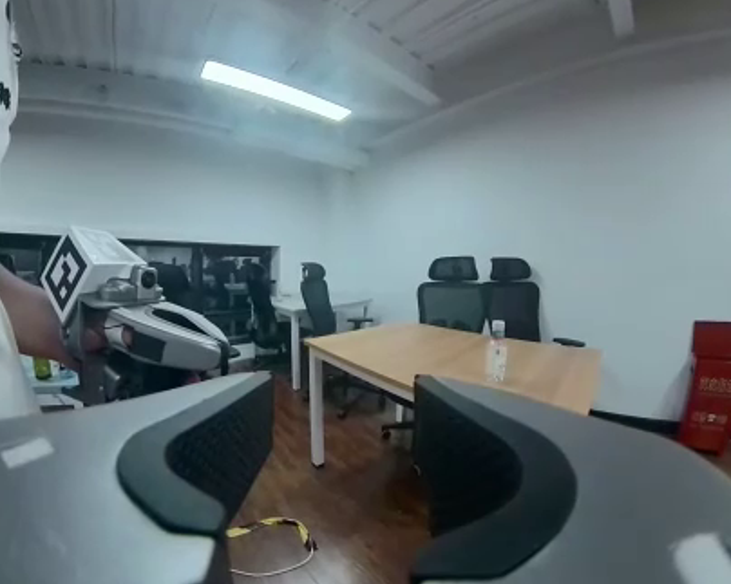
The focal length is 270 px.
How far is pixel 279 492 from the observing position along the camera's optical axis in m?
1.01

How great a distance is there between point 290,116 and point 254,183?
75.4 centimetres

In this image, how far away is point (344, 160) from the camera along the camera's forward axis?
248.1 centimetres

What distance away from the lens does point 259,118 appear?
6.159ft

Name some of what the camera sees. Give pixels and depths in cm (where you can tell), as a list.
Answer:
- wooden floor (353, 494): 104.9 cm
- yellow cable (272, 523)

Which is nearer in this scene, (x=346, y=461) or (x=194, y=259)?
(x=346, y=461)

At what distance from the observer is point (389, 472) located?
1.19m

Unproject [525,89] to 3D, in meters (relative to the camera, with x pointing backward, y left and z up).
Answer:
(-1.407, -1.115, 1.327)

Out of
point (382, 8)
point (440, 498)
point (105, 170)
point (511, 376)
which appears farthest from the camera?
point (105, 170)

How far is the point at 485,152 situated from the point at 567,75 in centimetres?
76.4

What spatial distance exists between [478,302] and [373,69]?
1.59 m

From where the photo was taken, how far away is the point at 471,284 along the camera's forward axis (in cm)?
159.1

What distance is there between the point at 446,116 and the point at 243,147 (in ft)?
6.23

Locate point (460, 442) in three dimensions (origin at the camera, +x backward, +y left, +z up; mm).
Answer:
(-72, -27, -42)

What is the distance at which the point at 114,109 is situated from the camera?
1.25m

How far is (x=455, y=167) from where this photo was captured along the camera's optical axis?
1.91 meters

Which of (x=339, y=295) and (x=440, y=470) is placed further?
(x=339, y=295)

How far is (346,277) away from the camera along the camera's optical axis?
9.523 feet
